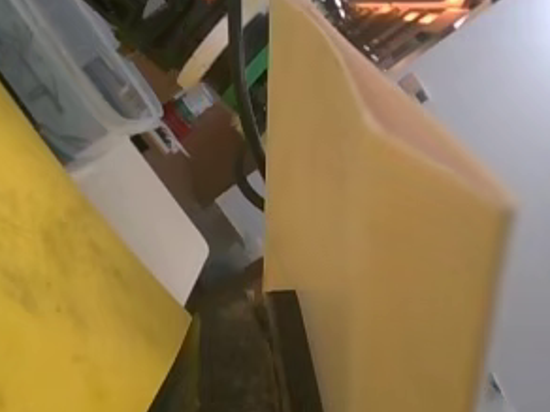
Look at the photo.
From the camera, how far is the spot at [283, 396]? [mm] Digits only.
64

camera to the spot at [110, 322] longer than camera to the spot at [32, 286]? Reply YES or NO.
YES

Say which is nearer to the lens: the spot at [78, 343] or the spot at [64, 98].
spot at [78, 343]

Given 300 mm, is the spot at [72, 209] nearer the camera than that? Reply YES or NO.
NO

